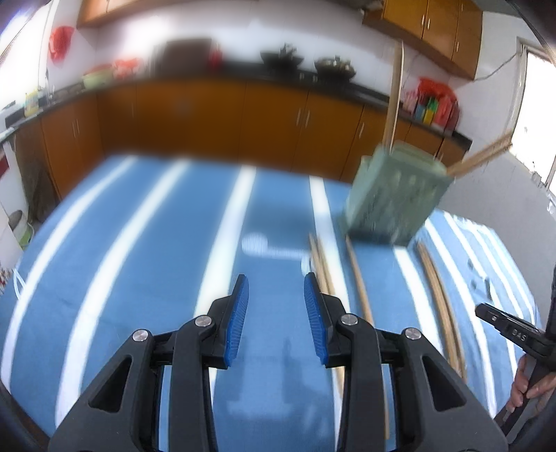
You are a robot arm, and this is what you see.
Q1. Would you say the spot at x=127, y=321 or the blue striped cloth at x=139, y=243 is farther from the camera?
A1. the blue striped cloth at x=139, y=243

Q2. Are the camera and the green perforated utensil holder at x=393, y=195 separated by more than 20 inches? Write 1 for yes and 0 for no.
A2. 0

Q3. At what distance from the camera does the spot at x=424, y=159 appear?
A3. roughly 9.9 inches

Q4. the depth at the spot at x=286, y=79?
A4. roughly 42.3 inches

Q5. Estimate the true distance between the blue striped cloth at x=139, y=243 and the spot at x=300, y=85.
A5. roughly 48.5 inches

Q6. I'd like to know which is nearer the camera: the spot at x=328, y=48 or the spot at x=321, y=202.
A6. the spot at x=321, y=202

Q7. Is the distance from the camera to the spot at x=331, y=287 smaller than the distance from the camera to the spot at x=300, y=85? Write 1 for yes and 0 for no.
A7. 1

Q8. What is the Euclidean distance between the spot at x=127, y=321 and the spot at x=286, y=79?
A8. roughly 53.3 inches

